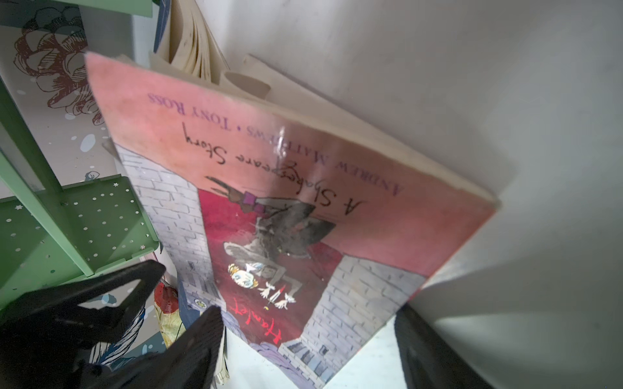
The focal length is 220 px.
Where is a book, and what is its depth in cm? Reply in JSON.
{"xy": [308, 220], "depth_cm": 8.5}
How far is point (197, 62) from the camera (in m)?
0.12
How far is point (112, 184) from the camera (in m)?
0.52
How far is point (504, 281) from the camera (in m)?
0.07
